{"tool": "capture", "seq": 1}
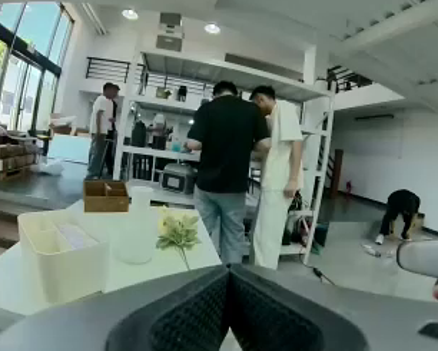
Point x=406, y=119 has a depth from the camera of 407 centimeters.
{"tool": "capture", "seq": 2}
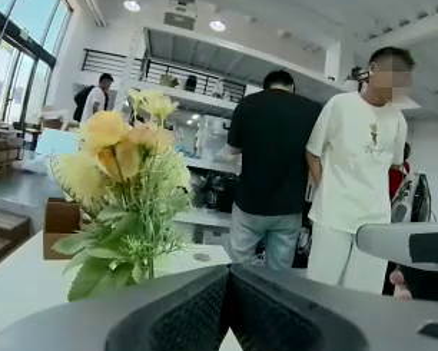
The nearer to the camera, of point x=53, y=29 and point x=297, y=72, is point x=297, y=72.
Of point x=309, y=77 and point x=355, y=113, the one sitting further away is point x=309, y=77.
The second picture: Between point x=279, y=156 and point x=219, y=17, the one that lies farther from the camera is point x=219, y=17.
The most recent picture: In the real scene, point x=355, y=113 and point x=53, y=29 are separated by 680 centimeters, point to point.
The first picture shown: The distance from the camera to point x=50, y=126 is 471 centimeters.
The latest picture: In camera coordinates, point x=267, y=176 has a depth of 107 centimeters.
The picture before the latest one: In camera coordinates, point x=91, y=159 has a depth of 314 centimeters.
